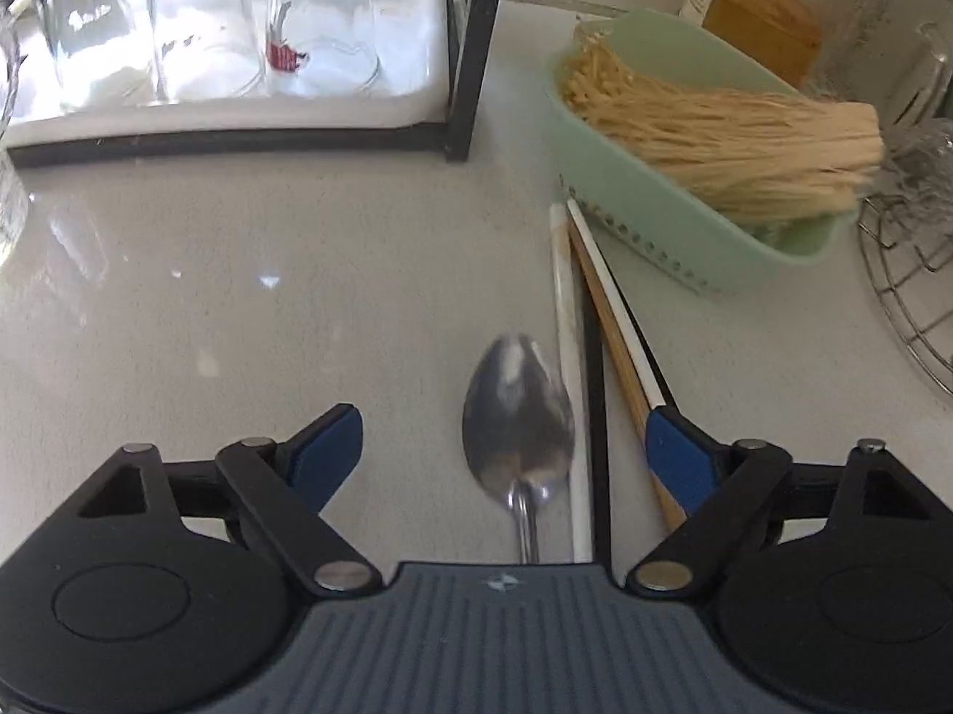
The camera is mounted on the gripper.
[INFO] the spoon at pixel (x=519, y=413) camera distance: 179 millimetres.
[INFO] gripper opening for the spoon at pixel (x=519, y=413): 38 millimetres.
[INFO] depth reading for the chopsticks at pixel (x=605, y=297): 225 millimetres.
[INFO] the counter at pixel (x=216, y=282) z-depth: 199 millimetres.
